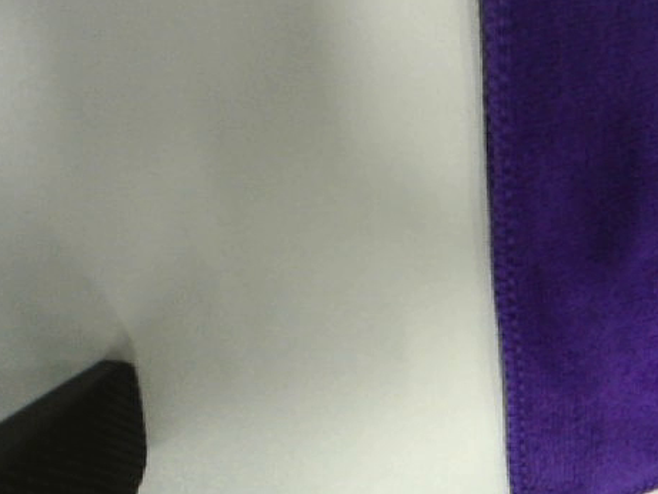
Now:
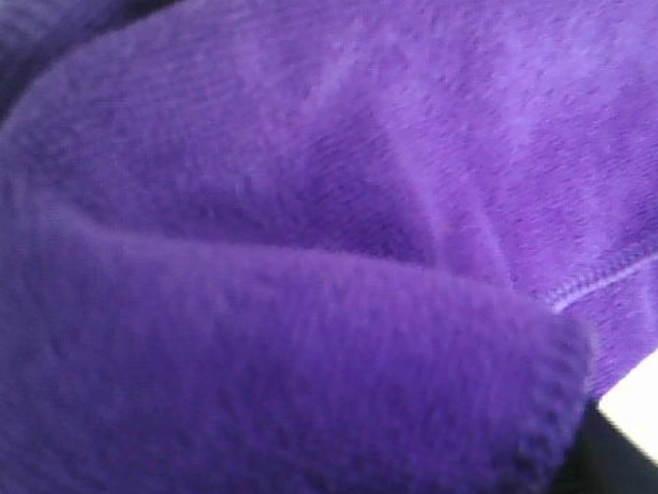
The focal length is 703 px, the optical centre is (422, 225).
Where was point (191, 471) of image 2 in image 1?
moved
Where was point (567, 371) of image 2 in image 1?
moved
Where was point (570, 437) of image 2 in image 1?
on the gripper
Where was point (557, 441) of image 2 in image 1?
on the gripper
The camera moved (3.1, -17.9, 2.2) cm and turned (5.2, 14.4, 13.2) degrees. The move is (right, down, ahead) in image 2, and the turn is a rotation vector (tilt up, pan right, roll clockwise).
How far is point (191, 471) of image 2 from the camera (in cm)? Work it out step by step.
Match in image 1: it moved, so can't triangulate
Depth by eye ≈ 6.8 cm
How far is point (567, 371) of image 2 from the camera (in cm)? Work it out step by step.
Match in image 1: it moved, so can't triangulate
Depth by eye ≈ 8.5 cm
